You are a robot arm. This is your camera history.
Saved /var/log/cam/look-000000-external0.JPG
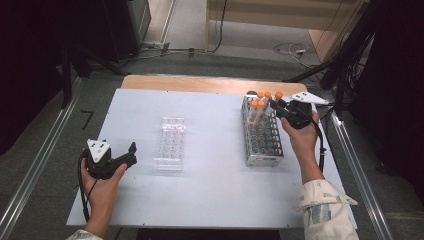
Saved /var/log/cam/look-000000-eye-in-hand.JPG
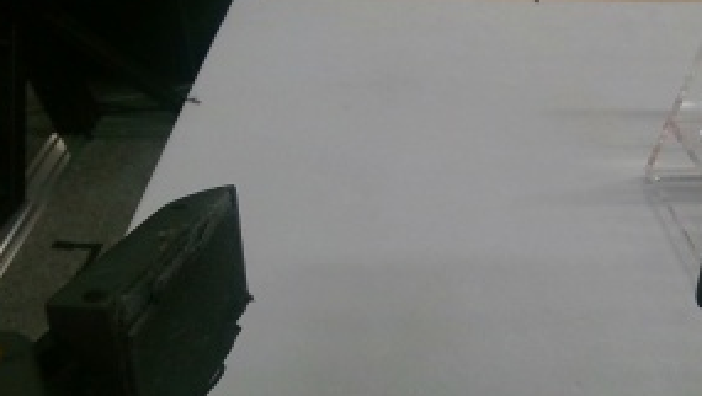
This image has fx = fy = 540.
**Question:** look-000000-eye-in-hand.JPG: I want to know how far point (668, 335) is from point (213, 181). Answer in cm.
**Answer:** approx 18.2 cm

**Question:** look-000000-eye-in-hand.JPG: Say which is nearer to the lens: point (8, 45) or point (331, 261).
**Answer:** Looks like point (331, 261).

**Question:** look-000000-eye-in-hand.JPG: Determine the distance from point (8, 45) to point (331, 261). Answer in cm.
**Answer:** About 123.4 cm.

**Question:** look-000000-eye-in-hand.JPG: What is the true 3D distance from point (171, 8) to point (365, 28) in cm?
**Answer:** I'd say 112.1 cm.

